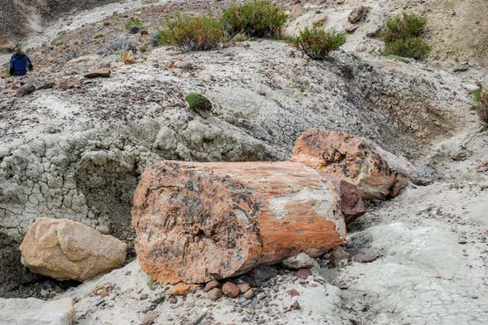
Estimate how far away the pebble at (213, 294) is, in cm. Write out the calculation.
Endpoints: (206, 293), (222, 293)
True size ~ 12.5 cm
Size in pixels = 222 - 206 = 16 px
Focal length ~ 440 px
Depth = focal length * true size / size in pixels = 440 * 12.5 / 16 = 343.8 cm
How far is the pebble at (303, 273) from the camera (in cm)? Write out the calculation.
Endpoints: (295, 273), (311, 273)
True size ~ 13.3 cm
Size in pixels = 311 - 295 = 16 px
Depth = focal length * true size / size in pixels = 440 * 13.3 / 16 = 365.8 cm
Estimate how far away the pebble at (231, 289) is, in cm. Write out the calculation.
Endpoints: (221, 289), (239, 289)
True size ~ 14.0 cm
Size in pixels = 239 - 221 = 18 px
Depth = focal length * true size / size in pixels = 440 * 14.0 / 18 = 342.2 cm
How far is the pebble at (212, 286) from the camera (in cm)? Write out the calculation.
Endpoints: (203, 289), (219, 282)
True size ~ 13.4 cm
Size in pixels = sqrt((219 - 203)**2 + (289 - 282)**2) = 17 px
Depth = focal length * true size / size in pixels = 440 * 13.4 / 17 = 346.8 cm
